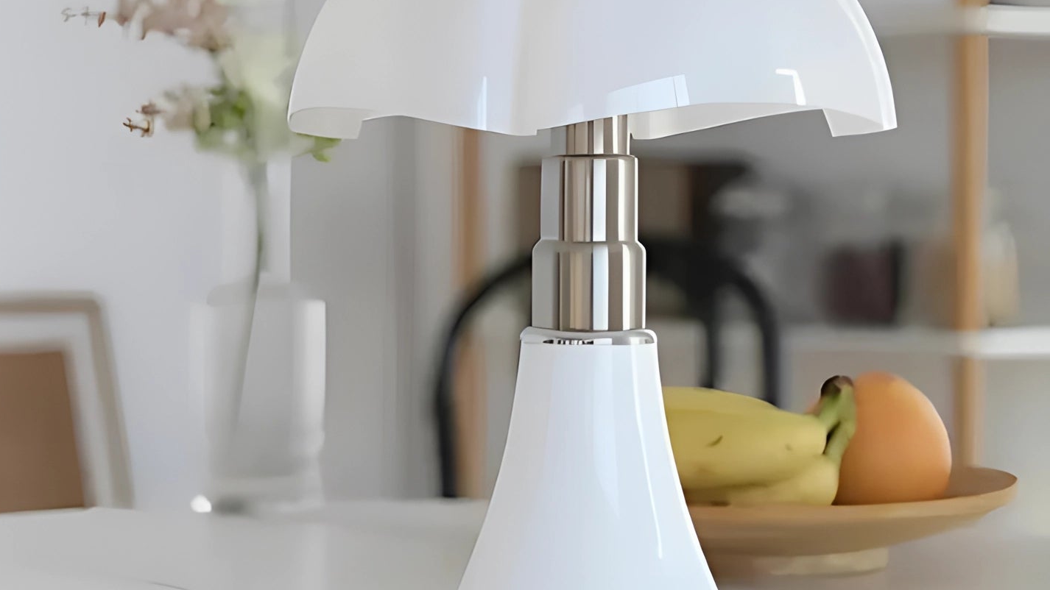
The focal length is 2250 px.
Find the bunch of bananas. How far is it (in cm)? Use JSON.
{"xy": [758, 446], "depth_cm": 132.9}
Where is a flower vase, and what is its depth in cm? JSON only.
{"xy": [266, 371], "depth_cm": 167.6}
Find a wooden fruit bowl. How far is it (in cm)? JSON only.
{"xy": [841, 529], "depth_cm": 127.8}
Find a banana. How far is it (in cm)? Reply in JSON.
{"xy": [810, 472], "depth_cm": 132.1}
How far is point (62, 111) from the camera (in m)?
1.672
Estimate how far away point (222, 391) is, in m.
1.672
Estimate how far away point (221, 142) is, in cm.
169.4
